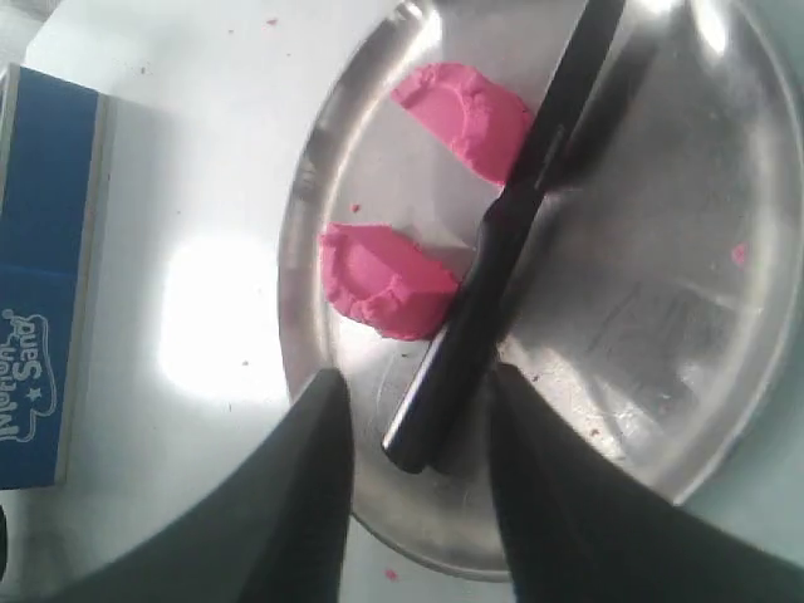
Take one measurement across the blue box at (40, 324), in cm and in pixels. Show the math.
Real size ~ 38.9 cm
Endpoints: (31, 488), (56, 78)
Size in the image = sqrt((56 - 31)**2 + (488 - 78)**2) = 411 px
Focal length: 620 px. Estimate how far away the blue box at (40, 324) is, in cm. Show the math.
Depth = focal length * real size / size in the image = 620 * 38.9 / 411 = 58.7 cm
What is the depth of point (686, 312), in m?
0.202
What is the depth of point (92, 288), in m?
0.594
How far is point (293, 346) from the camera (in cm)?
33.8
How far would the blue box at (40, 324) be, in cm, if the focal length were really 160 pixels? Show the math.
Depth = focal length * real size / size in the image = 160 * 38.9 / 411 = 15.1 cm
